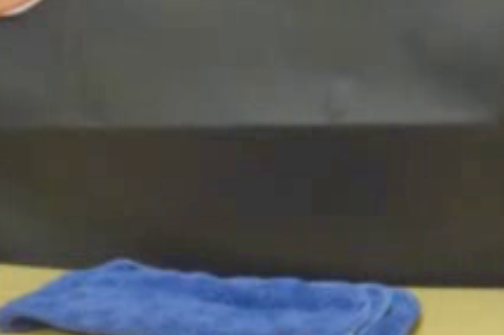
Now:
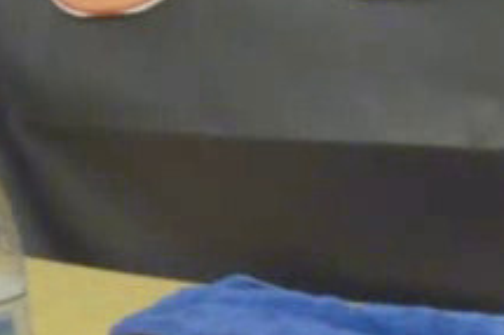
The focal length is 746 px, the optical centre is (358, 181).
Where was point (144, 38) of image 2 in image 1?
[23, 37]
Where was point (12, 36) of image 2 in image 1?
out of view
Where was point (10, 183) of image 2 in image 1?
out of view
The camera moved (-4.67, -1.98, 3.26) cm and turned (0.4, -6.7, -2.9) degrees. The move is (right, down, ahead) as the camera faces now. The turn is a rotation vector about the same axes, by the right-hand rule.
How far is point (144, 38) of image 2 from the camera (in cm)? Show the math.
Match in image 1: (23, 37)
Lens distortion: too large to triangulate
Depth ≈ 87.2 cm
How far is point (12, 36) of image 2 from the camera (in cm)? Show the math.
Match in image 1: out of view, so can't triangulate
Depth ≈ 97.4 cm
